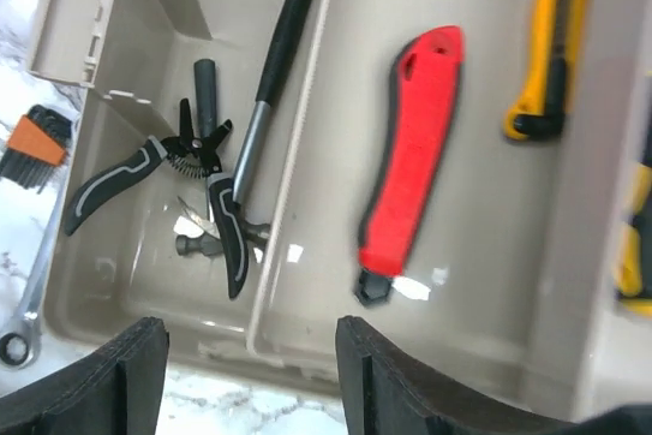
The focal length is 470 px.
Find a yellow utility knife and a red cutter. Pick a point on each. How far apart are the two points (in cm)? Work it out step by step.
Yellow utility knife: pixel (536, 115), depth ≈ 25.8 cm
Red cutter: pixel (429, 65), depth ≈ 25.7 cm
Difference in the image plane ≈ 6.6 cm
Depth difference = 25.8 − 25.7 = 0.1 cm
Straight-line distance = √(difference in the image plane² + depth difference²) = √(6.6² + 0.1²) = 6.6 cm
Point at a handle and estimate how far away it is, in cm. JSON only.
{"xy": [136, 167], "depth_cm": 33.2}
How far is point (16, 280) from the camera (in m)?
0.407
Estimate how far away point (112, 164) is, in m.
0.344
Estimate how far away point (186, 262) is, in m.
0.404
